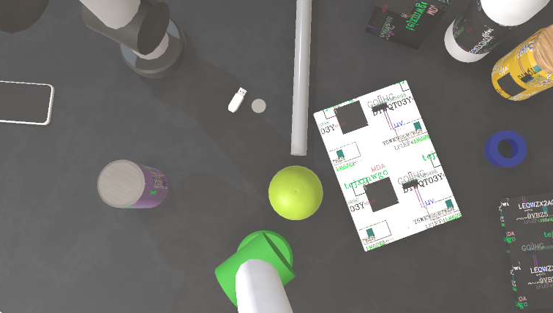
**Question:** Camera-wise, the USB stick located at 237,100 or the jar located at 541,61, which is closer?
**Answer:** jar

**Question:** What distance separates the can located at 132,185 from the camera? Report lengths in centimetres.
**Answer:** 62.4

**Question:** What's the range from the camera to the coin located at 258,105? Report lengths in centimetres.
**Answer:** 75.2

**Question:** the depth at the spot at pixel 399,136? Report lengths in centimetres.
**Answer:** 72.4

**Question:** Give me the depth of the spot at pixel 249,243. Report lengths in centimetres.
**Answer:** 54.7

